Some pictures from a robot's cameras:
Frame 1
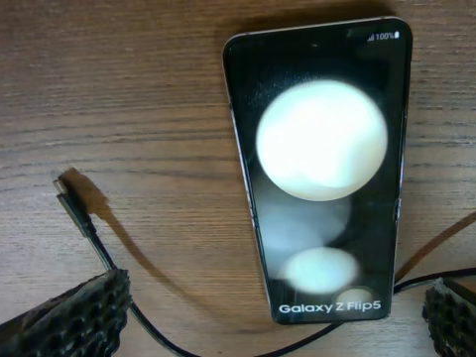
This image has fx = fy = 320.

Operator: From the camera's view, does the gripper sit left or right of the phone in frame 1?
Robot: left
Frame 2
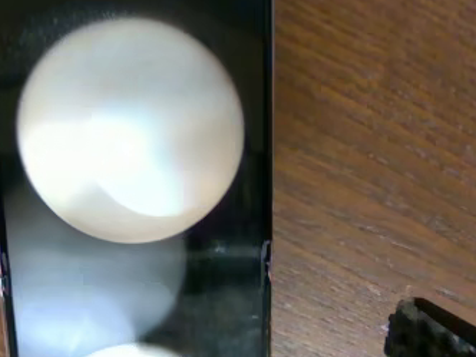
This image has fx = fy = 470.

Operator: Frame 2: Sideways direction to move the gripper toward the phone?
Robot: left
